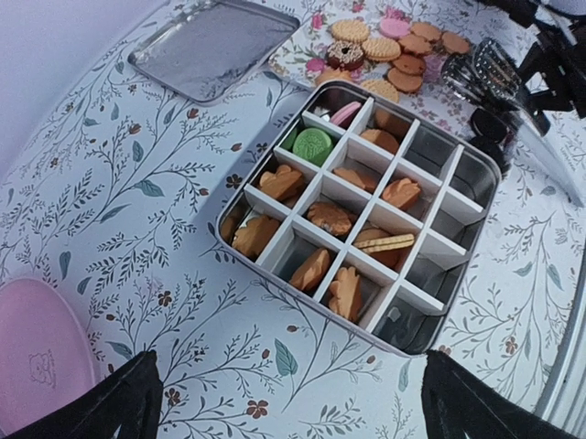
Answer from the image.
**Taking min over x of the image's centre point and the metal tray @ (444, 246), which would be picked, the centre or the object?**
the centre

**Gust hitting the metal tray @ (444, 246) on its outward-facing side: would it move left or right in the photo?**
left

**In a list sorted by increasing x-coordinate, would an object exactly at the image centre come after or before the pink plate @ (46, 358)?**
after

